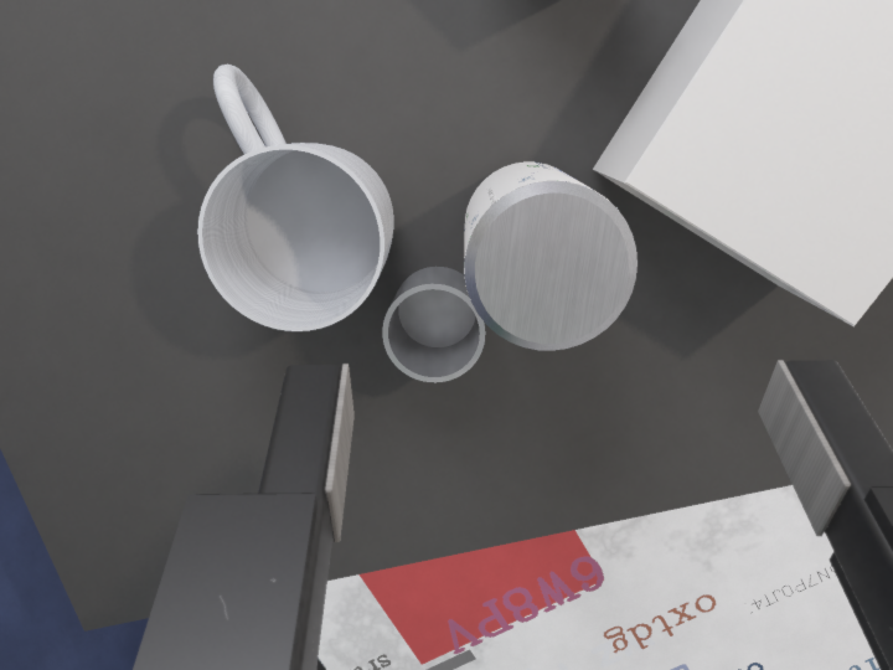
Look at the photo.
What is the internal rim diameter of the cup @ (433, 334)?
roughly 4.5 cm

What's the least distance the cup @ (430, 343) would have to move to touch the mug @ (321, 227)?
roughly 1.3 cm

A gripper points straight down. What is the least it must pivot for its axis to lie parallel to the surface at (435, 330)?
roughly 90°

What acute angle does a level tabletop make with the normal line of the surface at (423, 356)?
roughly 2°

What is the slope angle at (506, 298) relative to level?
roughly 0°

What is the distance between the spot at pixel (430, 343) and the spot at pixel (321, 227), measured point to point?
roughly 8.7 cm

